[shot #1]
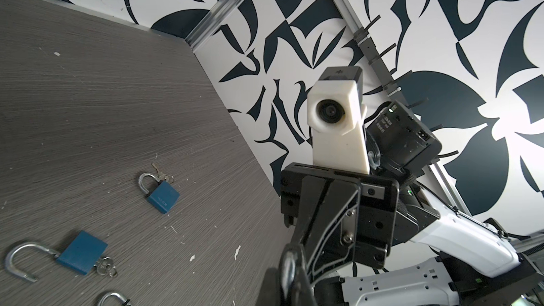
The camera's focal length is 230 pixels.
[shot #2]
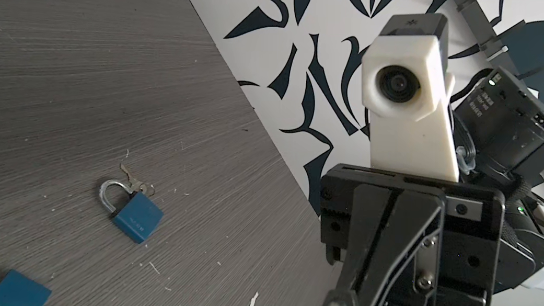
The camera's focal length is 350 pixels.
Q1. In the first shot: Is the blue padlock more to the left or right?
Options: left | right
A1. left

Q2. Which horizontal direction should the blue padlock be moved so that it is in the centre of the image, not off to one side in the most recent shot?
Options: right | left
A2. right

